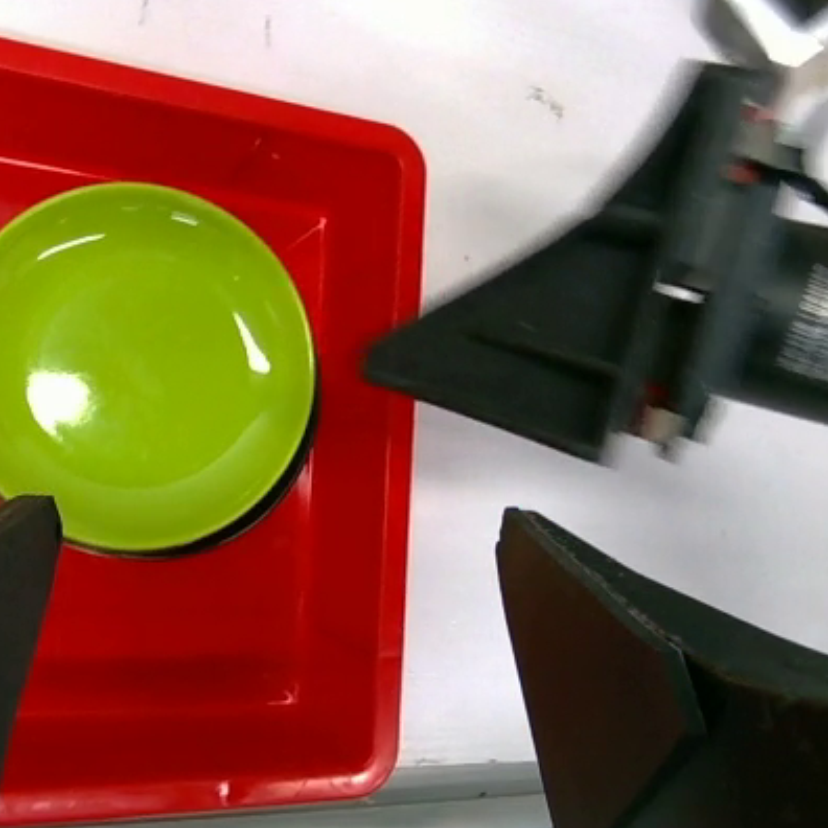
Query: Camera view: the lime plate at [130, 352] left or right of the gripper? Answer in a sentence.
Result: Measured against the claw, the lime plate at [130, 352] lies left.
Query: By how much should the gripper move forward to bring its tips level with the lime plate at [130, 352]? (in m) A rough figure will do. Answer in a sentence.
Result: Depth-wise, along the approach, the lime plate at [130, 352] lies in front of the fingers by 0.16 metres.
